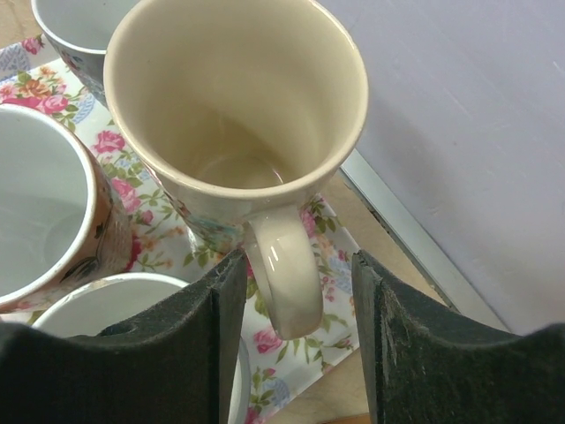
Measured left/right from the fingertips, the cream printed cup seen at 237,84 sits 3 cm to the left.
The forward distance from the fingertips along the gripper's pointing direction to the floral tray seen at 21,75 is 17 cm.
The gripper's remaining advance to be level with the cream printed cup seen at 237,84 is 8 cm.
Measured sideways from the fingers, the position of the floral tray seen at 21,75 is 20 cm to the left.
